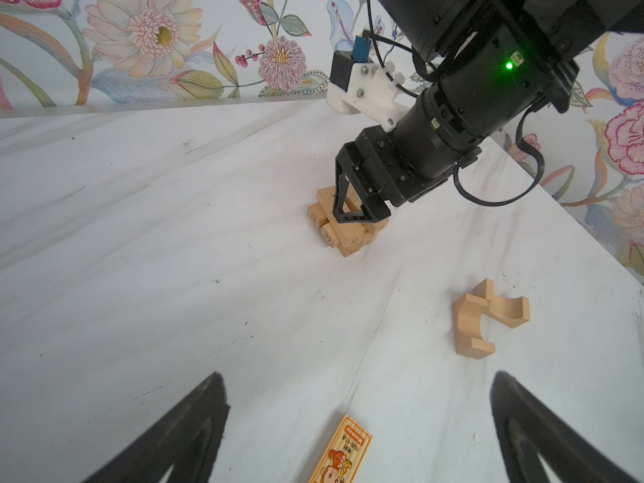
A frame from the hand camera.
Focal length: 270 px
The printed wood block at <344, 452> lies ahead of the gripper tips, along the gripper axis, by 6.1 centimeters.
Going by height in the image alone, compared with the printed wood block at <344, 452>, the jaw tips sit higher.
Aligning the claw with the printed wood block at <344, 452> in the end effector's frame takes 1.0 centimeters to the left and 15.8 centimeters down.
